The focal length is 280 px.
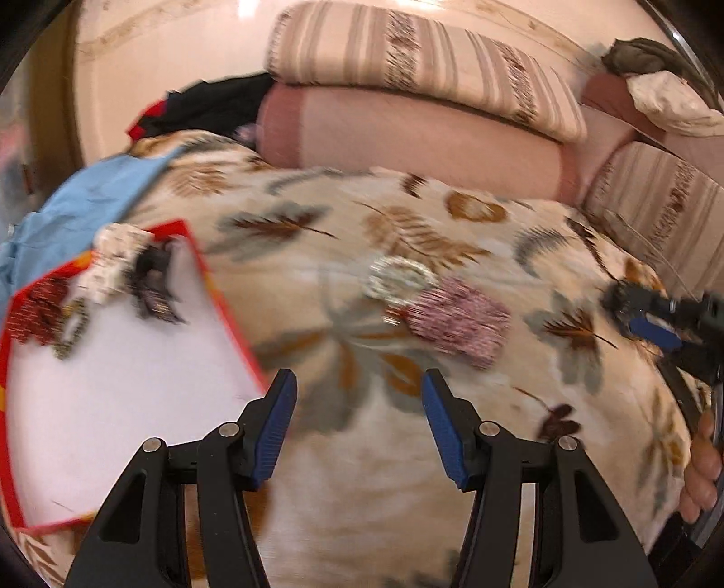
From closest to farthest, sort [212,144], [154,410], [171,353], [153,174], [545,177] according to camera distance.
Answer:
[154,410] < [171,353] < [153,174] < [212,144] < [545,177]

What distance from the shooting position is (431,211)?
387 mm

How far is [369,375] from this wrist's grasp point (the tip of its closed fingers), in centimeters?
6.5

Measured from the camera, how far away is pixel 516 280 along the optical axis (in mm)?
299

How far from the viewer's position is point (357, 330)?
22.0 cm

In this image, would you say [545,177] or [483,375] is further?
[545,177]

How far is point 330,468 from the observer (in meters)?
0.14

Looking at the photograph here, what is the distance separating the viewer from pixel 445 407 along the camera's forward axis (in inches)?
3.45

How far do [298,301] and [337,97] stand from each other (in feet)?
1.51

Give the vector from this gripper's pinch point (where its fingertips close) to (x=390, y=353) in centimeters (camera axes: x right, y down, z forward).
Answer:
(2.3, 0.4, 7.8)

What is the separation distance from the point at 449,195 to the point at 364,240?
23.1cm

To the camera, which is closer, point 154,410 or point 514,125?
point 154,410

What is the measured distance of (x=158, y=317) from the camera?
18.6cm

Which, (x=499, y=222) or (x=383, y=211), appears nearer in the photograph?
(x=383, y=211)

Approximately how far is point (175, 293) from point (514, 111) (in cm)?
65.1

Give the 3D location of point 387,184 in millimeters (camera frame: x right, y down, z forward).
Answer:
(47, -208, 455)

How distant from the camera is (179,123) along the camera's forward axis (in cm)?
47.9

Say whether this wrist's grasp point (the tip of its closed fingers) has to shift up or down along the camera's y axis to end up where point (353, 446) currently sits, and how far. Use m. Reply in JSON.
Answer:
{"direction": "down", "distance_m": 0.053}

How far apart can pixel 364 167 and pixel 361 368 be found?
46.0 cm

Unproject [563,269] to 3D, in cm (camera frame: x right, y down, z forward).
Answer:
(30.5, -5.0, 33.5)

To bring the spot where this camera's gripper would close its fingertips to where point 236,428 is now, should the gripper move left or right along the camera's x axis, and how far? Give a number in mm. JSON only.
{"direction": "left", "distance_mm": 37}

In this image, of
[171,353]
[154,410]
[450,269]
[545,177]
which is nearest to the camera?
[154,410]

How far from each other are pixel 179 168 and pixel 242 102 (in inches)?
9.98

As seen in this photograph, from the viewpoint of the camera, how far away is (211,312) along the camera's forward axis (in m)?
0.20

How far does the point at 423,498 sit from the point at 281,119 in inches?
24.85

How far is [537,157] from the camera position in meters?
0.50

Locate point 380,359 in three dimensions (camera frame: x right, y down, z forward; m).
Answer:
(0.015, 0.042, 0.204)
